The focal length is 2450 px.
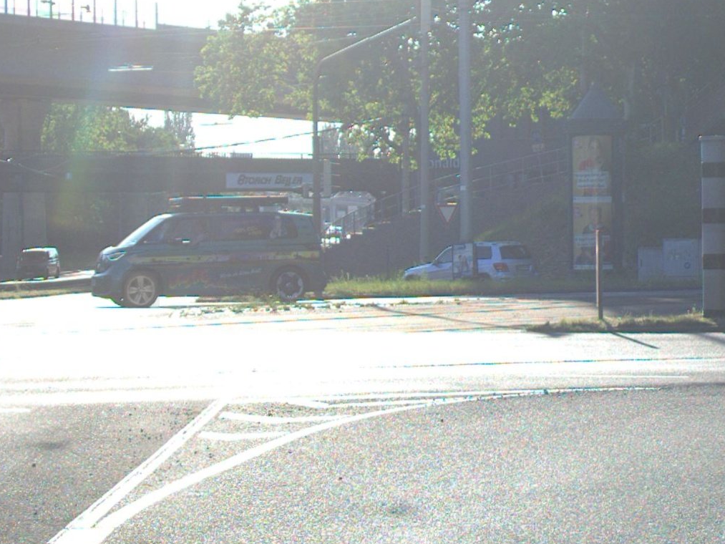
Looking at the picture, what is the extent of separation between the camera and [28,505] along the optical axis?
523 inches

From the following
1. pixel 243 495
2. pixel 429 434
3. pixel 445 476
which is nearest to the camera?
pixel 243 495

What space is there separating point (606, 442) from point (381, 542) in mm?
5472

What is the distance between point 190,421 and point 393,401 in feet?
6.84

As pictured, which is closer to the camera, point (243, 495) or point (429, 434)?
point (243, 495)

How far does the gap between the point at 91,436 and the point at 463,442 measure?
2669 millimetres

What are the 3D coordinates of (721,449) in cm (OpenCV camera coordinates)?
(239, 117, 1627)

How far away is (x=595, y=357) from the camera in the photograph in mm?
26410

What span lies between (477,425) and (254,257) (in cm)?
3153

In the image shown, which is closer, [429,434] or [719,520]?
[719,520]

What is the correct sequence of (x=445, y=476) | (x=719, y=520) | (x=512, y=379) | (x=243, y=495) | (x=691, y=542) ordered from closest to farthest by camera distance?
(x=691, y=542) < (x=719, y=520) < (x=243, y=495) < (x=445, y=476) < (x=512, y=379)

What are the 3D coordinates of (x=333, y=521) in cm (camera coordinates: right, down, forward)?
(-14, 125, 1242)

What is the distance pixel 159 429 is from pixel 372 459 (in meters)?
2.92

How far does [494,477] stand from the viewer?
14.7 metres

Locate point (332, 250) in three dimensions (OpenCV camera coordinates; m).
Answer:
(-0.60, -0.44, 49.85)

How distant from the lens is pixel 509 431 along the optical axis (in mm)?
17600

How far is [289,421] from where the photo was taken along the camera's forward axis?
18.5 metres

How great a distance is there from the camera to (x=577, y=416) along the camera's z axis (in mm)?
18959

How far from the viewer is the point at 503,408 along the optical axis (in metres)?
19.7

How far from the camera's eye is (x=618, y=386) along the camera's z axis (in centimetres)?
2206

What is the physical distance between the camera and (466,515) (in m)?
12.8

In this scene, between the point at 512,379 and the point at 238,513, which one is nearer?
the point at 238,513

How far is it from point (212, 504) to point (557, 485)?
219cm
